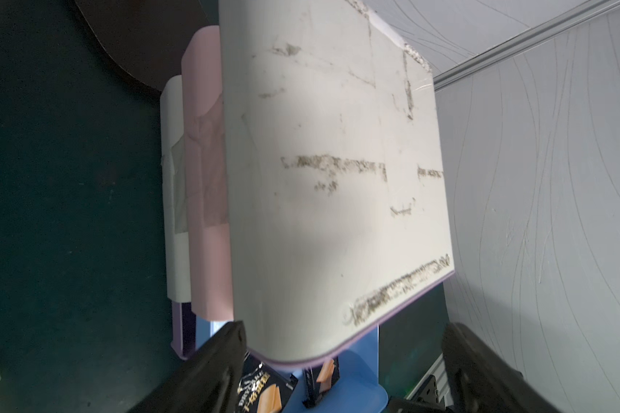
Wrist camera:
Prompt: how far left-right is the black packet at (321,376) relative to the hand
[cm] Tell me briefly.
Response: Roughly 2.6 centimetres left for the black packet at (321,376).

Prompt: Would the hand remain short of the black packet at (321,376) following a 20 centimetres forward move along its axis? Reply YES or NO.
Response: NO

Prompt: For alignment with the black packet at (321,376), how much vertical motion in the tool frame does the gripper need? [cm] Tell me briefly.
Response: You need 19.0 centimetres down.

